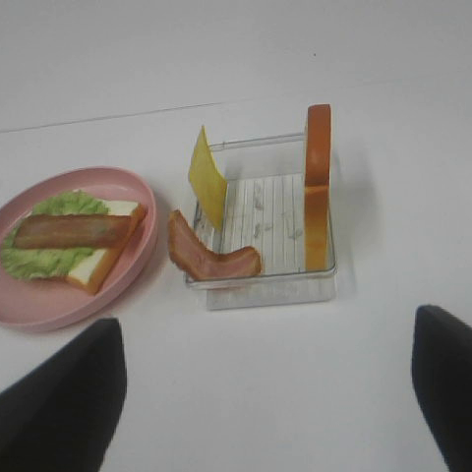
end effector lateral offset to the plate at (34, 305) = left 22 centimetres
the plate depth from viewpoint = 49 centimetres
